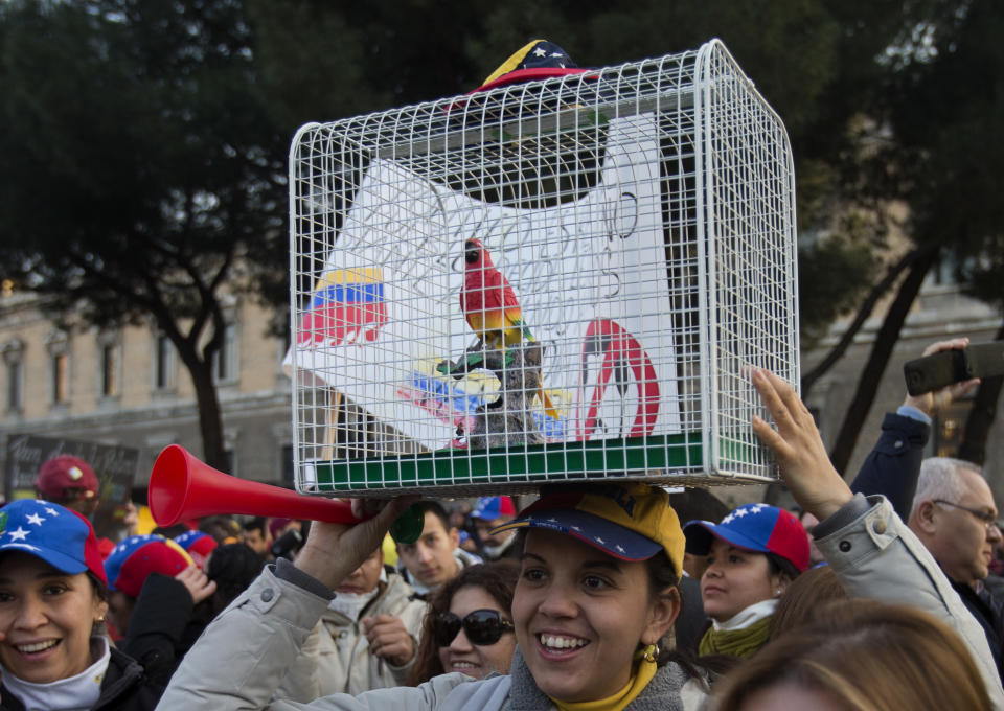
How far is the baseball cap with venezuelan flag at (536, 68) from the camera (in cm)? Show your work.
Edge pixels: (474, 90), (585, 70)
True span ≈ 23.2 cm
Apparent span = √((585 - 474)² + (90 - 70)²) = 113 px
Focal length ≈ 1040 px
Depth = focal length × true span / apparent span = 1040 × 23.2 / 113 = 213.5 cm
